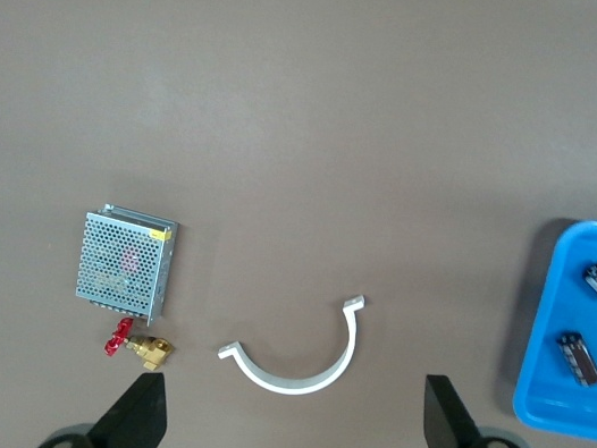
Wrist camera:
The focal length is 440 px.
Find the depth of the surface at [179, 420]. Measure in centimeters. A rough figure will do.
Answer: 61
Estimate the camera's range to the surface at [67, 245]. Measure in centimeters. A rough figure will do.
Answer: 59
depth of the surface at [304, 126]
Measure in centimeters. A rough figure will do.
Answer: 53
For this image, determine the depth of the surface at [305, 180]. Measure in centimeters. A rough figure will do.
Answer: 54
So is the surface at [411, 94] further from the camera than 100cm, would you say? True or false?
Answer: False
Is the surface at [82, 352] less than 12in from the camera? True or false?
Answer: False
